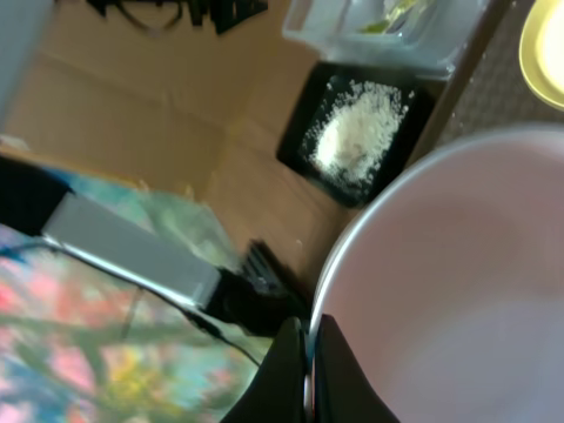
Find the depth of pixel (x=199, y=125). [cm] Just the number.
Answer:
96.8
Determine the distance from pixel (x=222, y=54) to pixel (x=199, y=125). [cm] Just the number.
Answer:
17.9
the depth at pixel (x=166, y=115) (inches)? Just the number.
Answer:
36.6
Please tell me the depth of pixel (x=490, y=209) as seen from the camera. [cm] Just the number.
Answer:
11.9
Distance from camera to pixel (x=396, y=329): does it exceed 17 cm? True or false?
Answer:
False.
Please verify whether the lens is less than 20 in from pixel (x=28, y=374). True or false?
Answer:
False.
